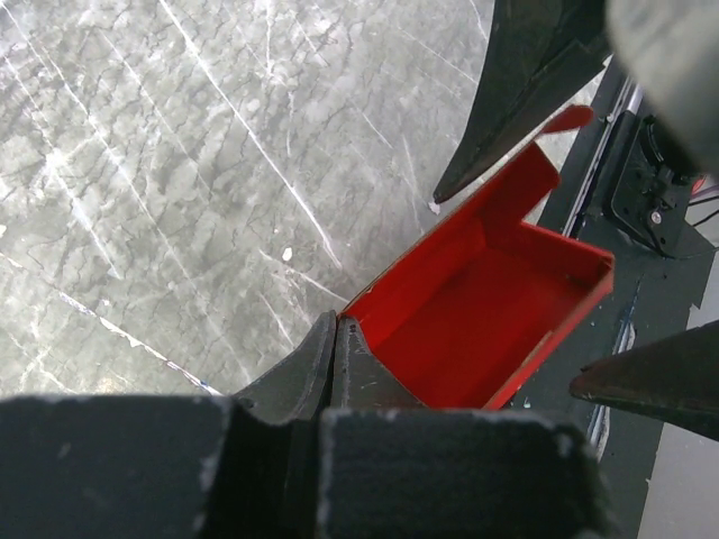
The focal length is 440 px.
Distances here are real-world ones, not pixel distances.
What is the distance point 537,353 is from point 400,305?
2.91 inches

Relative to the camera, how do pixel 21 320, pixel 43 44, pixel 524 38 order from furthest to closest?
pixel 43 44
pixel 21 320
pixel 524 38

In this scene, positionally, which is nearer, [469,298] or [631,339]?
[469,298]

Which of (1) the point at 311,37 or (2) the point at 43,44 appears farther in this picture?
(1) the point at 311,37

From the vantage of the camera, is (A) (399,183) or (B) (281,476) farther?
(A) (399,183)

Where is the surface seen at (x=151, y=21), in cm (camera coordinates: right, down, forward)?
(-12.7, -15.3, 26.6)

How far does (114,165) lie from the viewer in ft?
0.782

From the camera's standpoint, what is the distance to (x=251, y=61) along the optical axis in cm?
28.1

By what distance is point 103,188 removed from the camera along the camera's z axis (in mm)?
234

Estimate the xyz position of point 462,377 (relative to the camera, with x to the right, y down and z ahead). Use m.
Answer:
(0.049, 0.050, 0.207)

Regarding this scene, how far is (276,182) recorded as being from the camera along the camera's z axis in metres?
0.266

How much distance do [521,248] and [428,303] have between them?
2.36 inches

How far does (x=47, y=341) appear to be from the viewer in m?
0.209

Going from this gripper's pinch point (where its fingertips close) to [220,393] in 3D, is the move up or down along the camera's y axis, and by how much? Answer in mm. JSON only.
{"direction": "down", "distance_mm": 45}

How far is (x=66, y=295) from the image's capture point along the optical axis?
0.709 feet

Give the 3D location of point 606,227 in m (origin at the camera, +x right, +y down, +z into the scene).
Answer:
(0.194, -0.035, 0.342)

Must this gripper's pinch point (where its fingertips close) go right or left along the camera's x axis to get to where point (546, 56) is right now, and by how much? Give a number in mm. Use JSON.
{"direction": "right", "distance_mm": 47}

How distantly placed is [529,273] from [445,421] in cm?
22.4

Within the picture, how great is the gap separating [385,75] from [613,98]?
225mm

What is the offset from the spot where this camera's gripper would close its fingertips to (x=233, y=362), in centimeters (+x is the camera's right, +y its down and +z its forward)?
(-6.0, 3.0, 8.4)

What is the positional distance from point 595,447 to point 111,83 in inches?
14.71

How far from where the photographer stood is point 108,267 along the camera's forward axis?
0.225m

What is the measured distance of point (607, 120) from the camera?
1.250ft

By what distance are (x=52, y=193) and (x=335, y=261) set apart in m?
0.154

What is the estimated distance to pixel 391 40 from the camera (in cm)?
32.2

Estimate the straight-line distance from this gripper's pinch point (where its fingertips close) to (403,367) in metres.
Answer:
0.084

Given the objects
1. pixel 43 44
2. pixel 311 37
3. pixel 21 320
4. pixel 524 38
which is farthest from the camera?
pixel 311 37
